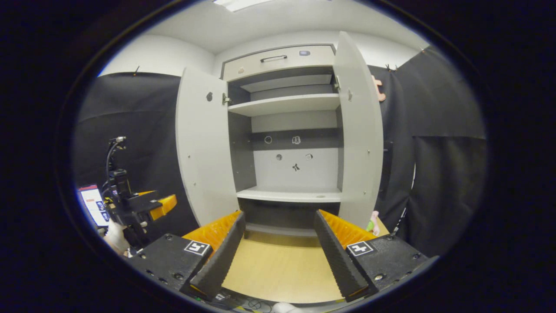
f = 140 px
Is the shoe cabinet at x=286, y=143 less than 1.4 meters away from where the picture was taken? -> Yes.
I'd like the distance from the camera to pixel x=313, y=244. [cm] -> 66.1 centimeters.
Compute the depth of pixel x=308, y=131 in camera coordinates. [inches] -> 32.1 inches.
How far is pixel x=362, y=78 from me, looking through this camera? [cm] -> 19.5 centimeters.
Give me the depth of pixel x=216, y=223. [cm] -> 11.2 centimeters.
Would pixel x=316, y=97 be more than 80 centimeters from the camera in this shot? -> No.
